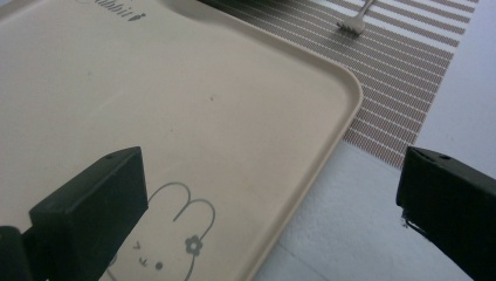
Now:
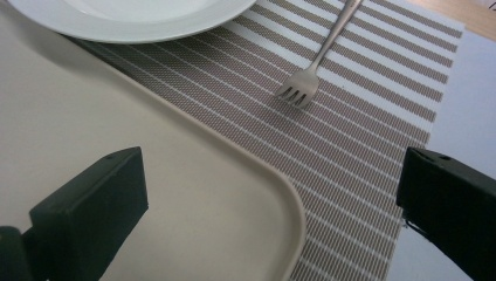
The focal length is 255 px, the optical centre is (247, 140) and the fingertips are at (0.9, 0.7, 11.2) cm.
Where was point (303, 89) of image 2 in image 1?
[353, 28]
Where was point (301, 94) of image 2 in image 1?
[352, 31]
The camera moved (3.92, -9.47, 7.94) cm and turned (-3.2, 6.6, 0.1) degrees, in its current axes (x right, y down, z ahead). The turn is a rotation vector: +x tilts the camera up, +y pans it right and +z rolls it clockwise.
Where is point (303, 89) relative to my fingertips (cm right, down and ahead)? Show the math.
In image 1: (353, 28)
Lens distortion: small
Corrected for the turn = (353, 28) rotated by (3.2, -6.6, -0.1) degrees = (322, 15)
Parallax in y = 15 - 89 = -74 px
Pixels from centre = 15 - 140 = -125 px
Depth = (focal length * move down - pixels from centre * move ahead) / parallax = (255 * (-9.47) - (-125) * 7.94) / (-74) = (-2414.85 - (-992.5)) / (-74) = -1422.35 / (-74) = 19.2 cm
Right of the camera = (x - centre x) * depth / focal length = (303 - 247) * 19.2 / 255 = 4.2 cm
Down from the camera = (y - centre y) * depth / focal length = (89 - 140) * 19.2 / 255 = -3.8 cm
From the fingertips = (right, down, depth) - fingertips = (4.2, -3.8, 19.2) - (0.9, 0.7, 11.2) = (3.3, -4.5, 8.0) cm
Between the fingers? no
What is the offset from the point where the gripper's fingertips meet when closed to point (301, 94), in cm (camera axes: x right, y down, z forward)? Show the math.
In image 1: (352, 31)
Lens distortion: small
Corrected for the turn = (352, 31) rotated by (3.2, -6.6, -0.1) degrees = (321, 18)
Parallax in y = 18 - 94 = -76 px
Pixels from centre = 18 - 140 = -122 px
Depth = (focal length * move down - pixels from centre * move ahead) / parallax = (255 * (-9.47) - (-122) * 7.94) / (-76) = (-2414.85 - (-968.68)) / (-76) = -1446.17 / (-76) = 19.0 cm
Right of the camera = (x - centre x) * depth / focal length = (301 - 247) * 19.0 / 255 = 4.0 cm
Down from the camera = (y - centre y) * depth / focal length = (94 - 140) * 19.0 / 255 = -3.4 cm
From the fingertips = (right, down, depth) - fingertips = (4.0, -3.4, 19.0) - (0.9, 0.7, 11.2) = (3.1, -4.1, 7.8) cm
Between the fingers? no
